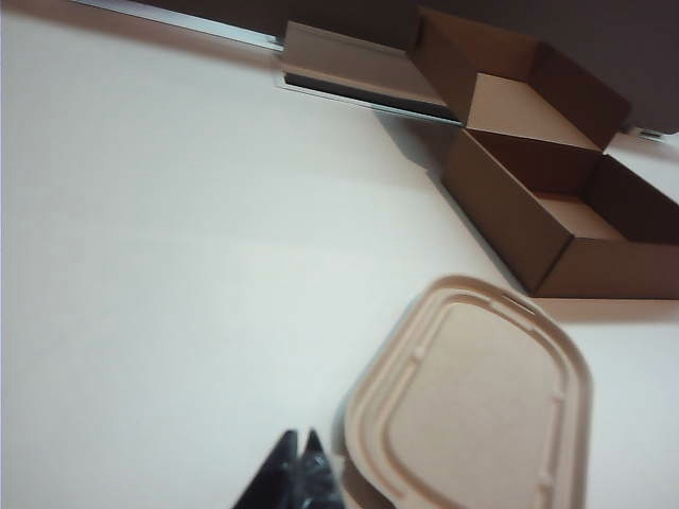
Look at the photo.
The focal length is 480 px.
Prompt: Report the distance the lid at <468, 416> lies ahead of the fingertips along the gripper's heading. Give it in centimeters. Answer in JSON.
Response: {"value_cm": 13.0}

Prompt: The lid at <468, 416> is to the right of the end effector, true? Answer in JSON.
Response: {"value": true}

